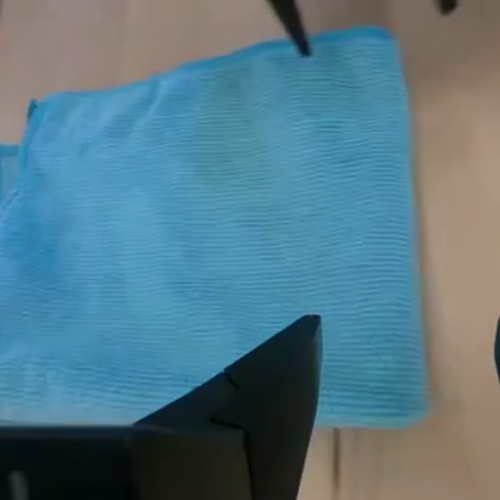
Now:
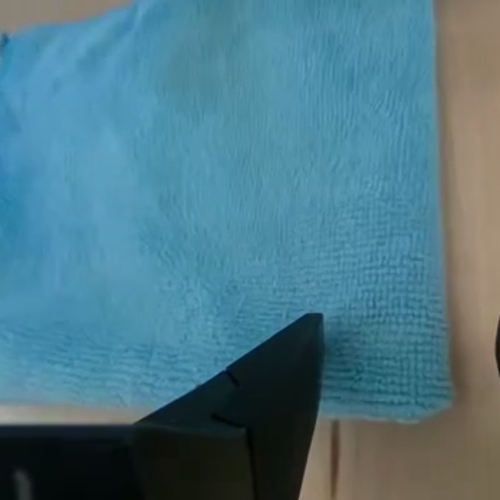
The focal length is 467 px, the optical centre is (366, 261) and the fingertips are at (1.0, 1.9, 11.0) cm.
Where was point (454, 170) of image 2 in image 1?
[426, 235]
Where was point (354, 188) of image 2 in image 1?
[350, 248]
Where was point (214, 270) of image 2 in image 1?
[237, 313]
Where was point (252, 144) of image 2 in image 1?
[265, 207]
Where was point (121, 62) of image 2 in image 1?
[147, 132]
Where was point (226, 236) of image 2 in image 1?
[244, 284]
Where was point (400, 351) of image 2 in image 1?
[388, 375]
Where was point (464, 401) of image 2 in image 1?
[439, 418]
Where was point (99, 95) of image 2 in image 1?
[128, 160]
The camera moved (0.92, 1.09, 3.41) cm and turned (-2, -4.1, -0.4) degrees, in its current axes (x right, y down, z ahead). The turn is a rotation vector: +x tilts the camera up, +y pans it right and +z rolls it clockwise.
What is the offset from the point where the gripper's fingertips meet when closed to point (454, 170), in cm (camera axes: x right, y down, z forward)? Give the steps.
Match in image 1: (426, 235)
Lens distortion: small
With the camera's turn undone = (426, 235) rotated by (2, 4.1, 0.4) degrees = (461, 219)
Shift in y = 219 - 170 = 49 px
Pixels from centre = 219 - 261 = -42 px
Depth = (focal length * move down - pixels from centre * move ahead) / shift = (467 * 1.09 - (-42) * 3.41) / 49 = (509.03 - (-143.22)) / 49 = 652.25 / 49 = 13.3 cm
Right of the camera = (x - centre x) * depth / focal length = (454 - 366) * 13.3 / 467 = 2.5 cm
Down from the camera = (y - centre y) * depth / focal length = (170 - 261) * 13.3 / 467 = -2.6 cm
Offset = (right, down, depth) - fingertips = (2.5, -2.6, 13.3) - (1.0, 1.9, 11.0) = (1.5, -4.5, 2.3) cm
Is that point where the fingertips would close? no
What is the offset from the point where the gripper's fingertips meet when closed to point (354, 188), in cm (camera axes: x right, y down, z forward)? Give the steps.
Match in image 1: (350, 248)
Lens distortion: small
With the camera's turn undone = (350, 248) rotated by (2, 4.1, 0.4) degrees = (384, 232)
Shift in y = 232 - 188 = 44 px
Pixels from centre = 232 - 261 = -29 px
Depth = (focal length * move down - pixels from centre * move ahead) / shift = (467 * 1.09 - (-29) * 3.41) / 44 = (509.03 - (-98.89)) / 44 = 607.92 / 44 = 13.8 cm
Right of the camera = (x - centre x) * depth / focal length = (354 - 366) * 13.8 / 467 = -0.4 cm
Down from the camera = (y - centre y) * depth / focal length = (188 - 261) * 13.8 / 467 = -2.2 cm
Offset = (right, down, depth) - fingertips = (-0.4, -2.2, 13.8) - (1.0, 1.9, 11.0) = (-1.4, -4.1, 2.8) cm
Is that point where the fingertips would close? no
